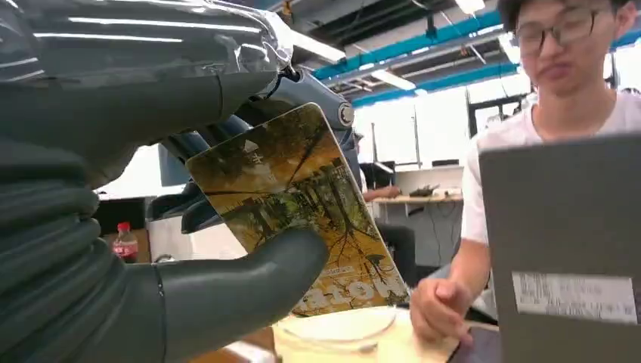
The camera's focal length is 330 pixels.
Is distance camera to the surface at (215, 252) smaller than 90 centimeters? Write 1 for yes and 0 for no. 1
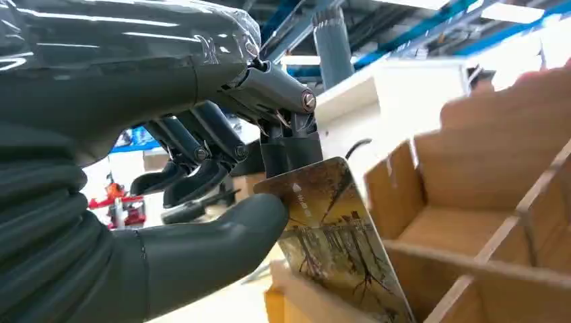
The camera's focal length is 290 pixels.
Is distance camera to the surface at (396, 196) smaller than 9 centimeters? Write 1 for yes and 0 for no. 0
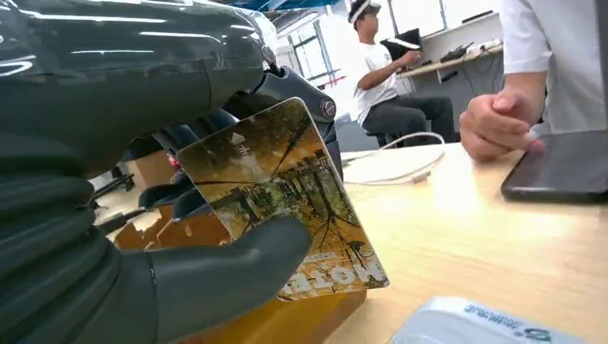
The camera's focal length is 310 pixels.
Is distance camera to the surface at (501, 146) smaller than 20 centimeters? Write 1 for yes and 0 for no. 0
